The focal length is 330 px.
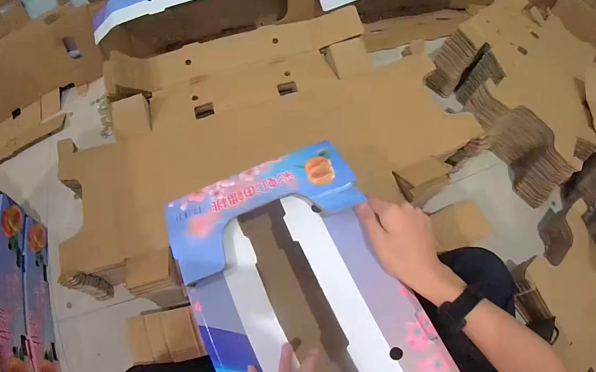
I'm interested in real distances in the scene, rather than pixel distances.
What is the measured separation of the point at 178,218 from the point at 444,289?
33.3 cm

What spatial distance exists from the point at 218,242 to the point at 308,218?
4.46 inches

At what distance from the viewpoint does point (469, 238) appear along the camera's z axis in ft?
1.570

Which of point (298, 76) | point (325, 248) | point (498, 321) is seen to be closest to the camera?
point (498, 321)

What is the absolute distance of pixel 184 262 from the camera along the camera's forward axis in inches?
14.54

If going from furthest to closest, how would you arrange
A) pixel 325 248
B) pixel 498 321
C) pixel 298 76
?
pixel 298 76 → pixel 325 248 → pixel 498 321

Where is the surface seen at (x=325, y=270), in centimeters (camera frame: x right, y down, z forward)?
(3.0, 9.6, 36.2)

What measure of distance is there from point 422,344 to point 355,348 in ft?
0.241

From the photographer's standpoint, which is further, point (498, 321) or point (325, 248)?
point (325, 248)

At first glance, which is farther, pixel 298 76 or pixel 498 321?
pixel 298 76

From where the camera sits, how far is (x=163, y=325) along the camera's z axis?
16.77 inches

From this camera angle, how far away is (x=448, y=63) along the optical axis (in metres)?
0.762

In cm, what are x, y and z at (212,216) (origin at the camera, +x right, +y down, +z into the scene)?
(-10.8, 3.7, 40.3)

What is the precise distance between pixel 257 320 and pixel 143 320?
215 millimetres

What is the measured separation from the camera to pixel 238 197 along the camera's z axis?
417 millimetres

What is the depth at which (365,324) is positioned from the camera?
1.058 feet

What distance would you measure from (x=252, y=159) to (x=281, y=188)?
0.212 meters

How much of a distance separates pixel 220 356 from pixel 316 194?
22.7 centimetres

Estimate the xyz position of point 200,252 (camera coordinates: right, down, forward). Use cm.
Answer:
(-11.8, 7.8, 37.6)

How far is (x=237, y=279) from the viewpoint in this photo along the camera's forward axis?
14.43 inches

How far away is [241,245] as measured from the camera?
15.33 inches

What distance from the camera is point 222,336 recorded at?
335 millimetres
